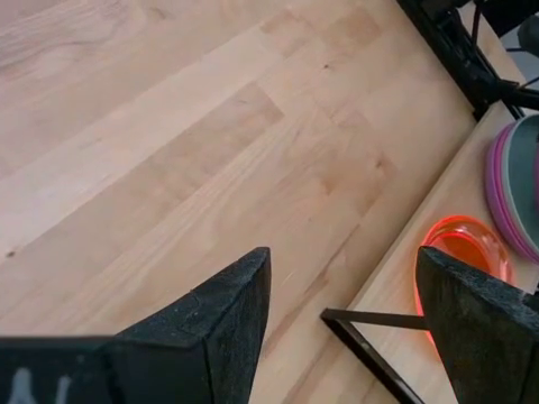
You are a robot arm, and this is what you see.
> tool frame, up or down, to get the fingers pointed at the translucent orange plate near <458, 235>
down
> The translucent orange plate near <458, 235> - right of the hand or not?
yes
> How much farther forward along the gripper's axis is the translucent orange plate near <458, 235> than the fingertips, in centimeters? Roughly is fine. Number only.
27
